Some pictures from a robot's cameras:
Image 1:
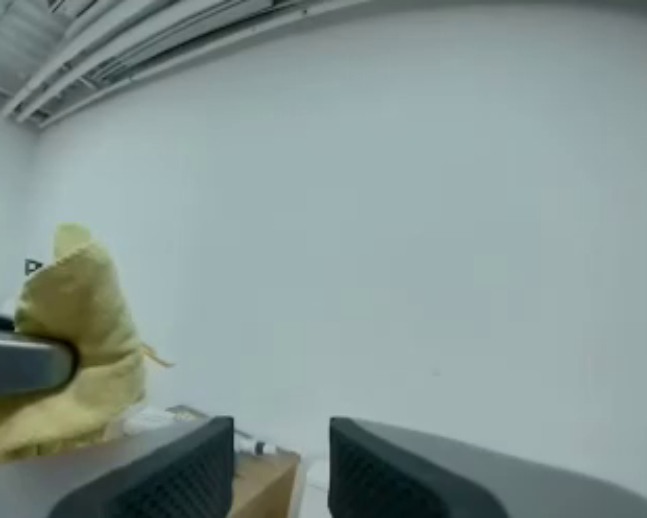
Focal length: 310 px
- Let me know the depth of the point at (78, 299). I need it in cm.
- Approximately 12.2 centimetres.
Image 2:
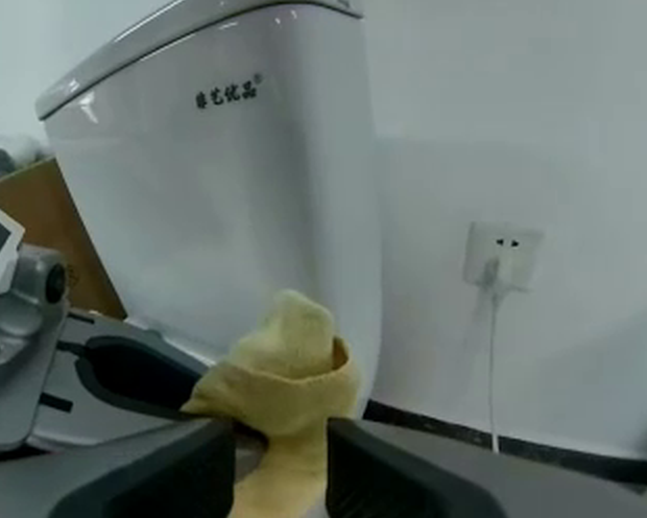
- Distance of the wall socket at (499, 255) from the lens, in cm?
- 37.3 centimetres.
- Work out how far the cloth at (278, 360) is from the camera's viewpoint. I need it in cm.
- Depth: 12.7 centimetres.
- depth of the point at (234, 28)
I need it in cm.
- Roughly 14.8 centimetres.
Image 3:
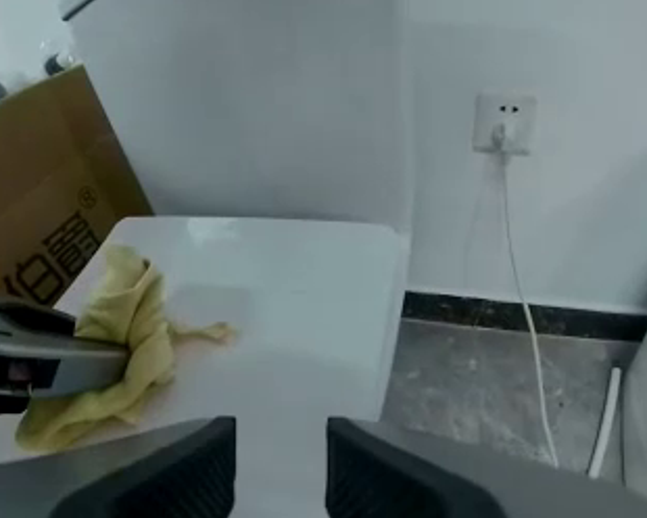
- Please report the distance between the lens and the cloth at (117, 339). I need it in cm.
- It's 18.9 centimetres away.
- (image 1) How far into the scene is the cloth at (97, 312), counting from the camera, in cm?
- The camera is 12.7 centimetres from the cloth at (97, 312).
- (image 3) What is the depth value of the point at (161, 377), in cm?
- Somewhere near 21.1 centimetres.
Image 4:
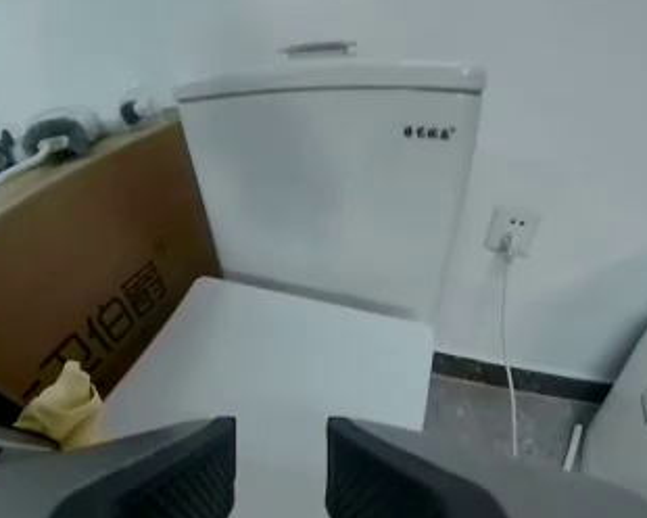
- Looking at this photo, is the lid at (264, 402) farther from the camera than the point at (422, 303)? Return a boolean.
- False
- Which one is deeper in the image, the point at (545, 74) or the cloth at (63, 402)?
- It's the point at (545, 74).
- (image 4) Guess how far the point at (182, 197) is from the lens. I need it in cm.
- About 54.6 centimetres from the camera.
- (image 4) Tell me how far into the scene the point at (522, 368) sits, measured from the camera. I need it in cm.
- 74.5 centimetres or so.
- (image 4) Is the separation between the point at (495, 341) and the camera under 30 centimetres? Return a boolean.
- False
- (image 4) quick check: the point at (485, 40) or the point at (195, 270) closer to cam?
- Looks like the point at (485, 40).
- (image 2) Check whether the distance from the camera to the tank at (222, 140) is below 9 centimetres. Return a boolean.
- False
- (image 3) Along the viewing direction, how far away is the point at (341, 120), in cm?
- Its depth is about 27.3 centimetres.
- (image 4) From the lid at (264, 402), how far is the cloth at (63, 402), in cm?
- ~21.0 centimetres
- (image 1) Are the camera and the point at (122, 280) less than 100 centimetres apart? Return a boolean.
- False
